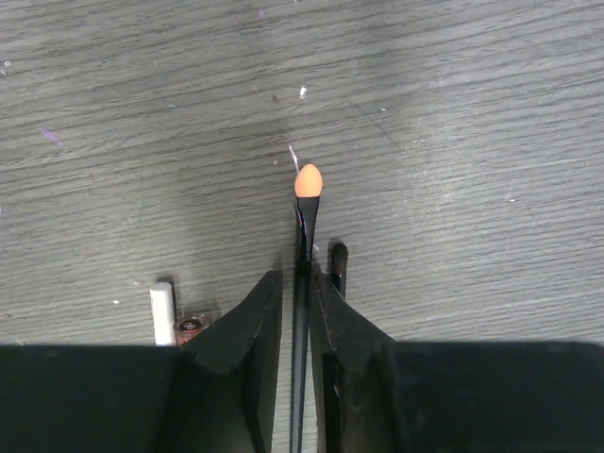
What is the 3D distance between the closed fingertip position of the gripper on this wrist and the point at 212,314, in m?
0.034

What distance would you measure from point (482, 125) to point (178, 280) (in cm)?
11.9

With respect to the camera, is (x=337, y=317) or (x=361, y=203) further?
(x=361, y=203)

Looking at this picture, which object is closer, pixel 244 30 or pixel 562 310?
pixel 244 30

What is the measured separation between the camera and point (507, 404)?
31mm

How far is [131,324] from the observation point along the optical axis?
0.513 feet

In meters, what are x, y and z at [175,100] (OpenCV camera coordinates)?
(-0.041, -0.040, 0.131)

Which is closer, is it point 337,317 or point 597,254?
point 337,317

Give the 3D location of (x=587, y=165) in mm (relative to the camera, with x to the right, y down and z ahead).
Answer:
(97, -21, 138)

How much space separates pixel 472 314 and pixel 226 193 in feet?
0.338

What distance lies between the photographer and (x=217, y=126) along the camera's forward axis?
13.3 centimetres

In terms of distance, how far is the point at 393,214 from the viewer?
14.3cm

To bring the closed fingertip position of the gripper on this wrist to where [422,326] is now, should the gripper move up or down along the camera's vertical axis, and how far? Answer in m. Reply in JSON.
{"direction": "down", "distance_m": 0.019}

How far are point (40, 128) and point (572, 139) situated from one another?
0.176 metres

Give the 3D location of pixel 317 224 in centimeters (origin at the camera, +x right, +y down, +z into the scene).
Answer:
(0.5, -0.1, 14.4)

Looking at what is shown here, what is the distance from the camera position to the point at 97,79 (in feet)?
0.422

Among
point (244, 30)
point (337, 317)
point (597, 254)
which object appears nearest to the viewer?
point (337, 317)

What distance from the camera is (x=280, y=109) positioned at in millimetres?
132

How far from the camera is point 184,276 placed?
15.0 cm

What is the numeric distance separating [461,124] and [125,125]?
0.110 m

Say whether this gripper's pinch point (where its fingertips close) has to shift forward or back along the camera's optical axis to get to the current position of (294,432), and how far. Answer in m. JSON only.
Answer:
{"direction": "forward", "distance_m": 0.025}

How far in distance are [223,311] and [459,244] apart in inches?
3.57

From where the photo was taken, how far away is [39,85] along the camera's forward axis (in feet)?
0.424

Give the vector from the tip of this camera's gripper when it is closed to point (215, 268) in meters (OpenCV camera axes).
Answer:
(-0.028, -0.005, 0.000)

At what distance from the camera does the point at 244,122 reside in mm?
133

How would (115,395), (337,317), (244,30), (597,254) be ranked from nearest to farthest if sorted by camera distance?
1. (115,395)
2. (337,317)
3. (244,30)
4. (597,254)

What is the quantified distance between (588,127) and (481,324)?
0.078 metres
